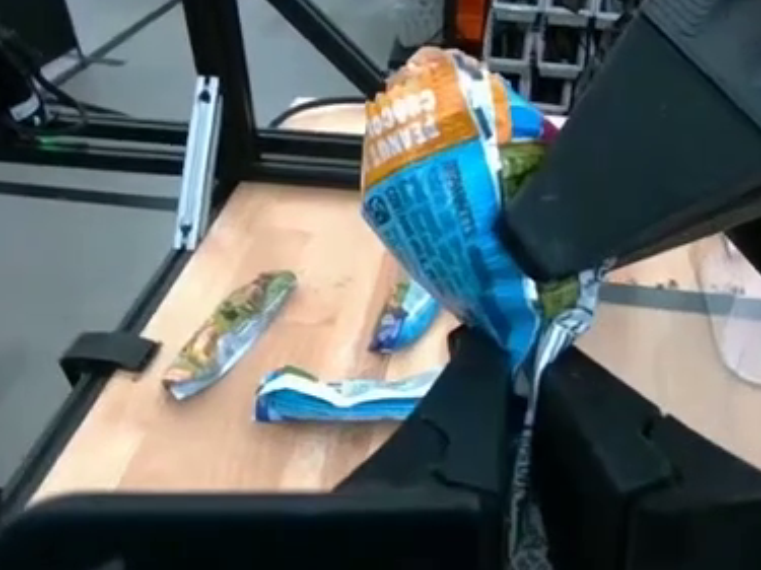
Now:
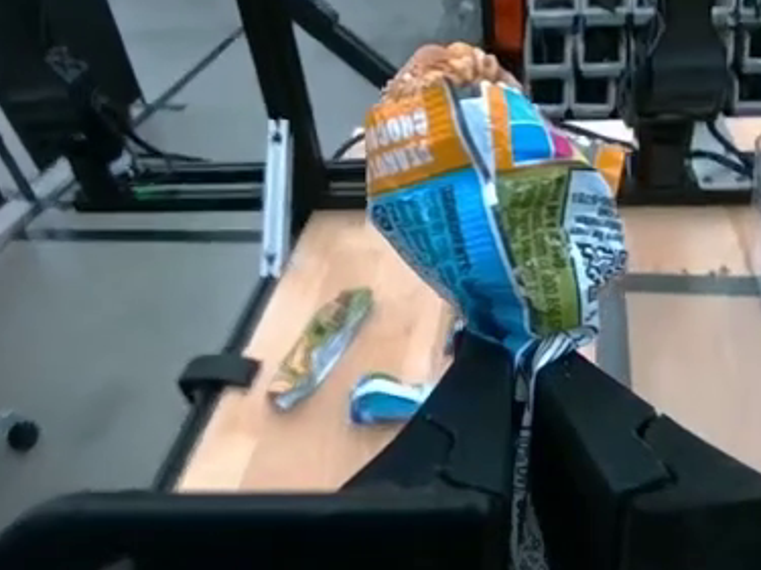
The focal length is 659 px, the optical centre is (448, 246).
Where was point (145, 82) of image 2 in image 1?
[83, 32]
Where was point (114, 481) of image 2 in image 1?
[4, 456]
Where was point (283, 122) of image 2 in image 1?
[212, 80]
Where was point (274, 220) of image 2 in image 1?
[194, 187]
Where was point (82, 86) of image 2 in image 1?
out of view
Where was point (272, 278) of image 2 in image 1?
[186, 252]
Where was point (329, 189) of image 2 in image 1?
[260, 160]
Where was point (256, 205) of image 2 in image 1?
[174, 169]
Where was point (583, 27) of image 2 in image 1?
[545, 25]
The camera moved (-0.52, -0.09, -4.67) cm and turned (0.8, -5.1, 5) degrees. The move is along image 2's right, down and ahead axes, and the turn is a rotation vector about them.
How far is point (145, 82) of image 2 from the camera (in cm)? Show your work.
Match in image 1: (83, 32)
Lens distortion: small
Corrected for the turn = (83, 32) rotated by (-0.8, 5.1, -5) degrees = (142, 80)
Shift in x = 142 - 145 = -3 px, too small to triangulate
Depth by eye ≈ 332.6 cm
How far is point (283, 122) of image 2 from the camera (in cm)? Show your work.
Match in image 1: (212, 80)
Lens distortion: small
Corrected for the turn = (212, 80) rotated by (-0.8, 5.1, -5) degrees = (264, 112)
Shift in x = 264 - 283 = -19 px
Pixels from centre = 264 - 448 = -184 px
Depth = (focal length * move right - pixels from centre * move ahead) / shift = (659 * (-0.52) - (-184) * (-4.67)) / (-19) = (-342.68 - 859.28) / (-19) = -1201.96 / (-19) = 63.3 cm
